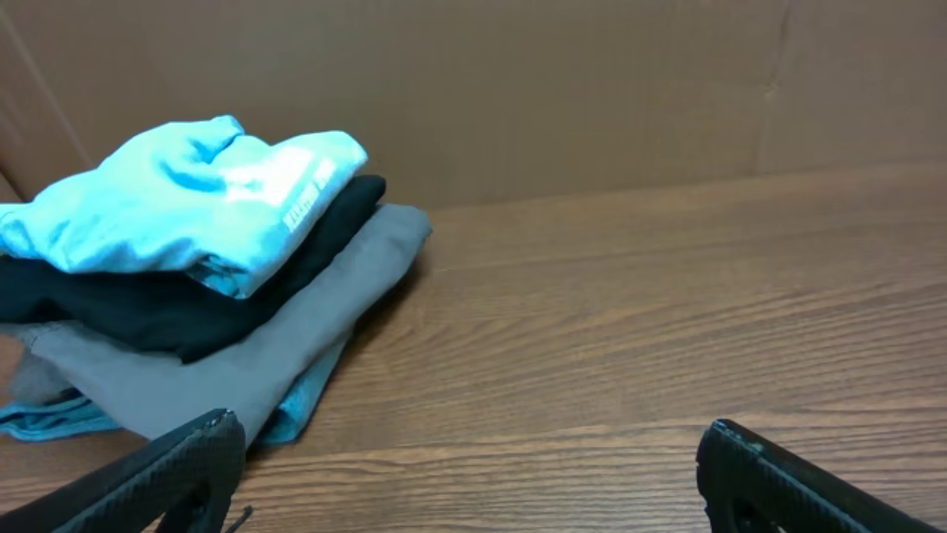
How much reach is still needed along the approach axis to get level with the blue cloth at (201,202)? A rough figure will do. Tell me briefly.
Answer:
The blue cloth at (201,202) is 24 centimetres ahead.
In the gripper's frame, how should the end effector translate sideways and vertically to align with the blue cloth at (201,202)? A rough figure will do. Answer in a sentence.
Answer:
Move the gripper 19 centimetres to the left and 3 centimetres down.
